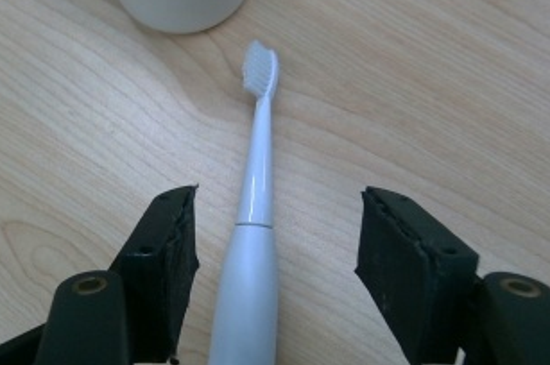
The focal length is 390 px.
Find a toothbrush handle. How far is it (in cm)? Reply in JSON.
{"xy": [244, 339], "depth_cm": 14.0}
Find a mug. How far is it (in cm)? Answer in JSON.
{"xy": [178, 4], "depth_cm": 17.1}
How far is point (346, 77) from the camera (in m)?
0.183
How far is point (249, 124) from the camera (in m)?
0.180
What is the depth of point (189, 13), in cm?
17.7
